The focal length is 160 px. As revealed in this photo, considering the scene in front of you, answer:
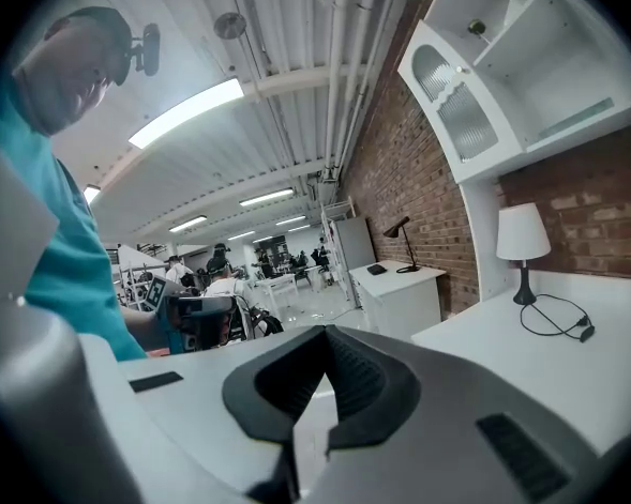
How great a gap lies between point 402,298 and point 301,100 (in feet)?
7.617

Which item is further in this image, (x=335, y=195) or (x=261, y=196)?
(x=335, y=195)

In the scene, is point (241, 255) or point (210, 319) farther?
point (241, 255)

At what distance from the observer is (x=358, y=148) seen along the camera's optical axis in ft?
6.713

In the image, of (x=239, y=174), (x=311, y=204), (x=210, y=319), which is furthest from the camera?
(x=311, y=204)

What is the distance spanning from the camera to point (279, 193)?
323.5cm

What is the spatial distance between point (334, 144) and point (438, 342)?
2679mm

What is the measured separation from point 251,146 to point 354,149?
1.588 m

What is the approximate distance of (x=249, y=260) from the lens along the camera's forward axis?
4.261 m

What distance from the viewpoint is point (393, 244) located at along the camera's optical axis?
74.32 inches

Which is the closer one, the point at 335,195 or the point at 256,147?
the point at 256,147

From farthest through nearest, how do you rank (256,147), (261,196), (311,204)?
(311,204) → (261,196) → (256,147)

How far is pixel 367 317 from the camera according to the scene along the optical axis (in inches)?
77.30

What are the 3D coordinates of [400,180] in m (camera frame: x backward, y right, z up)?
(-1.345, 0.799, 0.685)

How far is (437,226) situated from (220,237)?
4933 millimetres

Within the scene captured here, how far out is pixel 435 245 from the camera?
3.640 ft

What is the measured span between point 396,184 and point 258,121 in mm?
1854

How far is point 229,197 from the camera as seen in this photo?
10.428ft

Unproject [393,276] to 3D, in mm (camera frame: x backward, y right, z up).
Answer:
(-1358, 704, -226)

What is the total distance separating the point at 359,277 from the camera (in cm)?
168.4

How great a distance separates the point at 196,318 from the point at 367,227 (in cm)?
270.2

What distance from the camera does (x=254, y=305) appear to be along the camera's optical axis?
1.374 metres

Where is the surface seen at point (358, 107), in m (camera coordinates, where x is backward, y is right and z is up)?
(-1.325, 0.431, 1.527)
